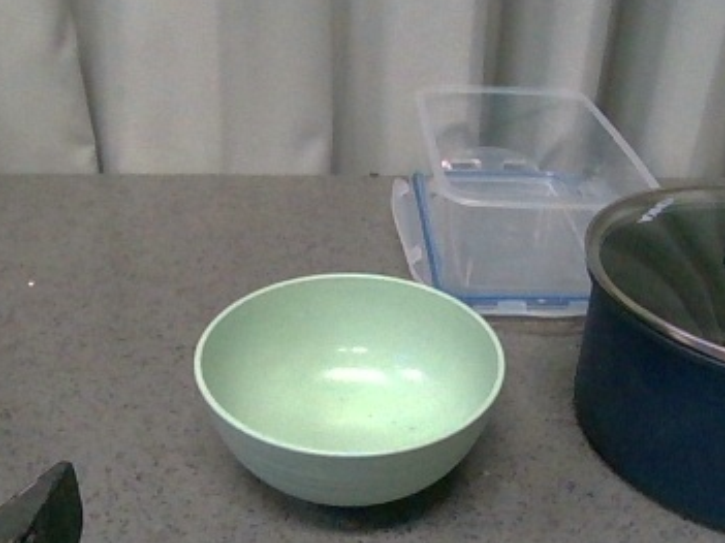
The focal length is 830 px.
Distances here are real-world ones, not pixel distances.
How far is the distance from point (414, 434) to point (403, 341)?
49 millimetres

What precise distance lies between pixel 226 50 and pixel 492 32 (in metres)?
0.214

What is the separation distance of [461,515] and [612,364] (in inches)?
3.79

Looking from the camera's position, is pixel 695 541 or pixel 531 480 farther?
pixel 531 480

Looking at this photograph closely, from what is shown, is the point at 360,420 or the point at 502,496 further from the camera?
the point at 360,420

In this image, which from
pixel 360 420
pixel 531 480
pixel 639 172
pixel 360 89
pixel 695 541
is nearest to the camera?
pixel 695 541

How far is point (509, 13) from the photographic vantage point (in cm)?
67.8

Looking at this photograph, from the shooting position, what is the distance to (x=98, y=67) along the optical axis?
0.661 m

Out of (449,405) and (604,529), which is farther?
(449,405)

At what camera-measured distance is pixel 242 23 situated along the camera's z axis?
2.076ft

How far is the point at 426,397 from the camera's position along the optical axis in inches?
16.33

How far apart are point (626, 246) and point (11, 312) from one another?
14.33 inches

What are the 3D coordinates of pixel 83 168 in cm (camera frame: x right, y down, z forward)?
(-23.9, -8.8, 70.0)

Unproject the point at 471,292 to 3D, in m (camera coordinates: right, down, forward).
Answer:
(0.067, 0.013, 0.508)

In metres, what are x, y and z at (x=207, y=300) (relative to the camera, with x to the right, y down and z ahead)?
(-0.099, 0.019, 0.520)

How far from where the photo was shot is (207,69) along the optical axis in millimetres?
653

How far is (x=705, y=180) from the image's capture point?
2.396ft

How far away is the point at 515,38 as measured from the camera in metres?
0.687

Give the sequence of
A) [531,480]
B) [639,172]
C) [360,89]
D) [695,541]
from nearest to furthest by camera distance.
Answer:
[695,541]
[531,480]
[639,172]
[360,89]

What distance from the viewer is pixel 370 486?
1.069 feet

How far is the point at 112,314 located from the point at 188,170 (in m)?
0.226

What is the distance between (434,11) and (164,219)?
0.867 feet

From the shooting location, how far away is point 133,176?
2.293ft
